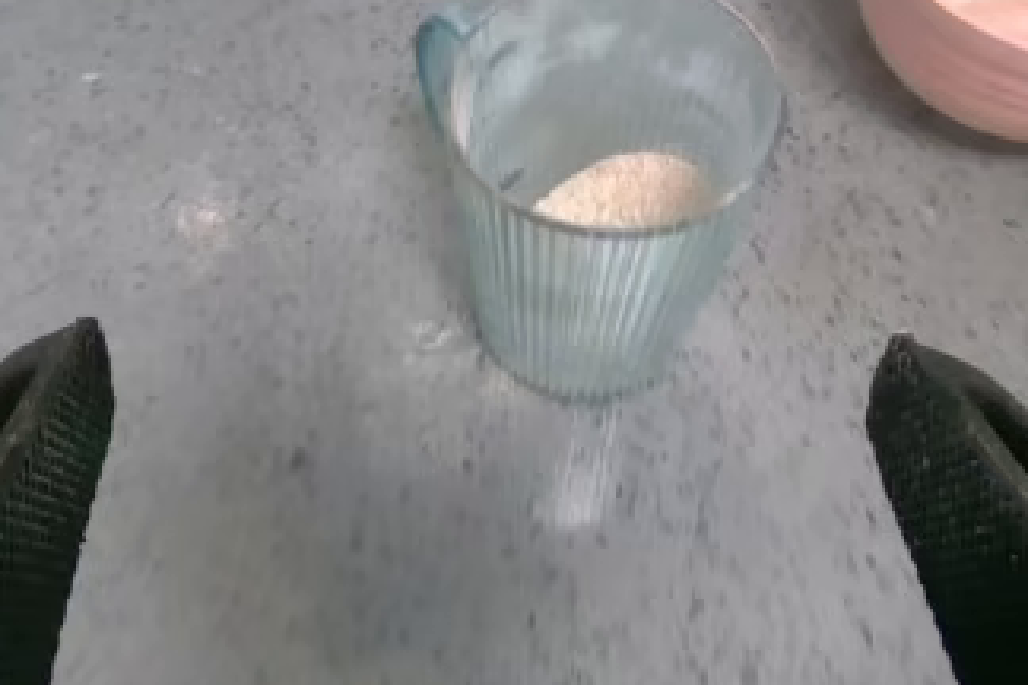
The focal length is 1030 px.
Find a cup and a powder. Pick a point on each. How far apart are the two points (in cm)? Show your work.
Cup: at (613, 65), depth ≈ 28.7 cm
Powder: at (642, 188), depth ≈ 30.5 cm
Difference across the image ≈ 3.3 cm
Depth difference = 30.5 − 28.7 = 1.8 cm
Distance = √(difference across the image² + depth difference²) = √(3.3² + 1.8²) = 3.8 cm
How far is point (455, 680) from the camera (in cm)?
30.2
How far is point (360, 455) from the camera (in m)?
0.336
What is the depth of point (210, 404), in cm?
34.9
